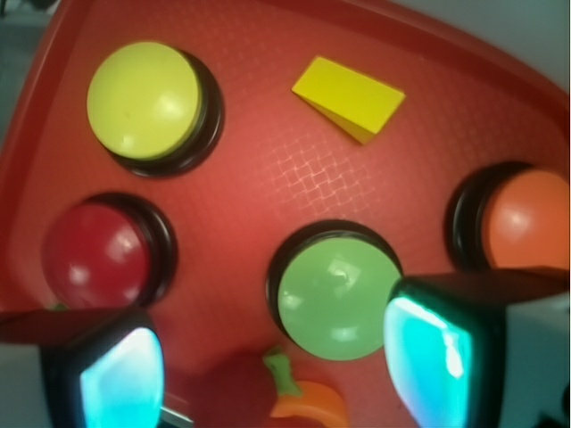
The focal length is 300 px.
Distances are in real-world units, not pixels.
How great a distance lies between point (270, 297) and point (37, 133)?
20.1 centimetres

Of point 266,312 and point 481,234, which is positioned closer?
point 481,234

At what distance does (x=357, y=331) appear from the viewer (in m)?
0.16

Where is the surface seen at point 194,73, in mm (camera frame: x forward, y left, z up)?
(164, 43, 82)

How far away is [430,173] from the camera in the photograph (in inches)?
7.28

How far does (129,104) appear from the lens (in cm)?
16.1

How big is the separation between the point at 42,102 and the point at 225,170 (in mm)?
141

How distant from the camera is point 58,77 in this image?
19.7 cm

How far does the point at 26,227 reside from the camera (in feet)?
0.67

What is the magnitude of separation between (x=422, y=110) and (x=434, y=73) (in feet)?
0.09

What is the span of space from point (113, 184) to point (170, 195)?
42 millimetres

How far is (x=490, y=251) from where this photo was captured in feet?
0.50

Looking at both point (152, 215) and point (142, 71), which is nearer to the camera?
point (142, 71)

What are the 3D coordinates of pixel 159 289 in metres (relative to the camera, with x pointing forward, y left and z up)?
(0.187, 0.072, -0.046)

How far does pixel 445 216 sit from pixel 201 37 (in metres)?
0.20

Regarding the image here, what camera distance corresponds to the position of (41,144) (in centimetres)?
20.1

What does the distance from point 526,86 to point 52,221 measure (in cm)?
33.8

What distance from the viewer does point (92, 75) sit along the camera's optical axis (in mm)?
197

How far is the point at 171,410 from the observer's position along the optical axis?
0.636 feet

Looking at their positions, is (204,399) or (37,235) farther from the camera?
(37,235)

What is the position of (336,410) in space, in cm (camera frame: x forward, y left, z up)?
(18.2, -4.2, -12.3)
